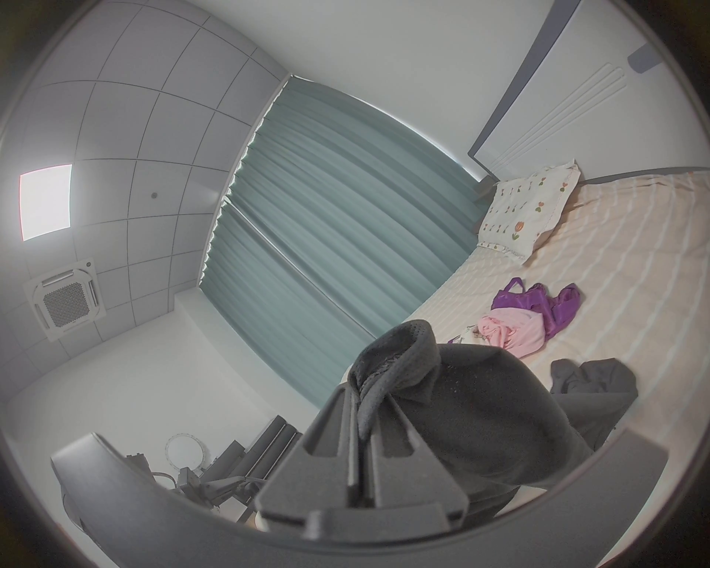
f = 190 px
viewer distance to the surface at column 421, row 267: 1.63 m
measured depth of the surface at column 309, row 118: 1.51 m
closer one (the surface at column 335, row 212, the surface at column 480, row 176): The surface at column 480, row 176
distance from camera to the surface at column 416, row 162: 1.40 m
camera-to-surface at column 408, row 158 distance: 1.41 m
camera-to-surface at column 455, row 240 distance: 1.48 m
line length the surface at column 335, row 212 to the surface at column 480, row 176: 1.28 m
